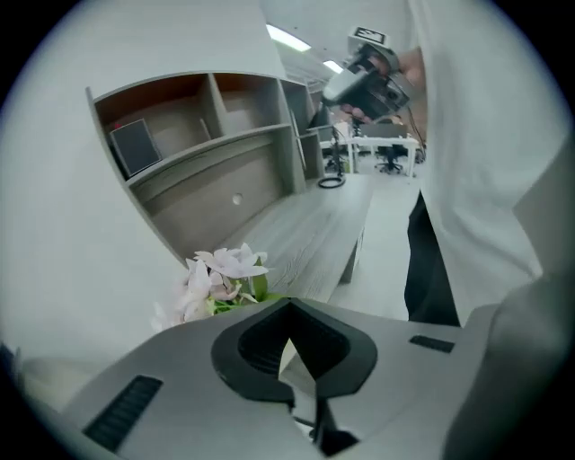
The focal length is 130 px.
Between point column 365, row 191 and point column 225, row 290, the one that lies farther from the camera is point column 365, row 191.
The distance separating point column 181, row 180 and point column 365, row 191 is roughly 71 centimeters.
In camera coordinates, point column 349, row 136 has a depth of 191 centimeters.
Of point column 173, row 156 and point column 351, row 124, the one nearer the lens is point column 173, row 156.
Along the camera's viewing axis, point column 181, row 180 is 34 centimeters out.
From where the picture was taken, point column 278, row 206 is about 62 centimeters away.
